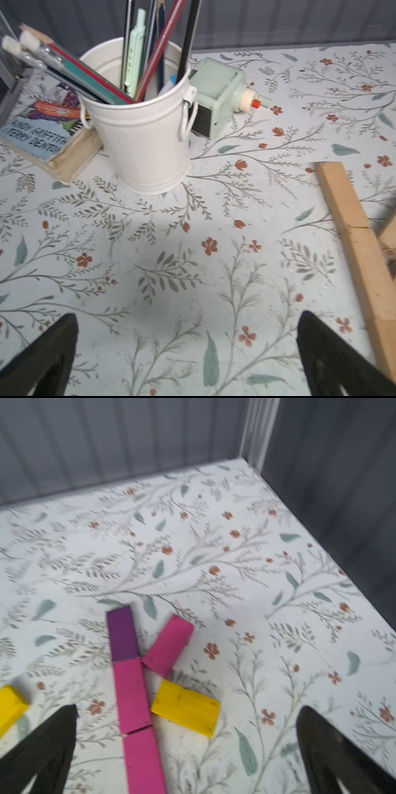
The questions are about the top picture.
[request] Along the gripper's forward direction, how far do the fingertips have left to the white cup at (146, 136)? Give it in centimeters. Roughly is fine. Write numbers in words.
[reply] thirteen centimetres
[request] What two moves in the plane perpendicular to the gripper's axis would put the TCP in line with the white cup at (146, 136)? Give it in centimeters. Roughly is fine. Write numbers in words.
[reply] left: three centimetres, up: five centimetres
